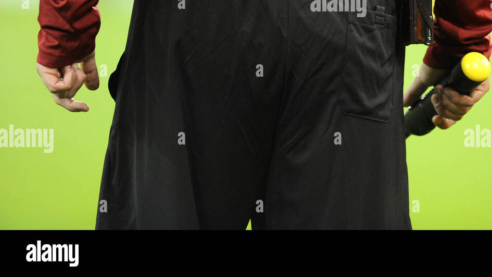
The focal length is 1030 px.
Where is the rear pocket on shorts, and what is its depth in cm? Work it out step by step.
Pixel: (369, 67)
Endpoints: (367, 118), (372, 11)
Size in pixels = sqrt((372 - 367)^2 + (118 - 11)^2) = 107 px
Real size: about 14.6 cm
Distance = focal length * real size / size in pixels = 1030 * 14.6 / 107 = 140.5 cm
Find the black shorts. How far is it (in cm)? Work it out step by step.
Pixel: (256, 102)
Endpoints: (115, 110), (399, 97)
Size in pixels = sqrt((399 - 115)^2 + (110 - 97)^2) = 284 px
Real size: about 37.7 cm
Distance = focal length * real size / size in pixels = 1030 * 37.7 / 284 = 136.7 cm
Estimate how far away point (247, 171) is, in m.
1.369
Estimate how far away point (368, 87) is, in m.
1.401
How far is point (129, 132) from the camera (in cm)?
138.4
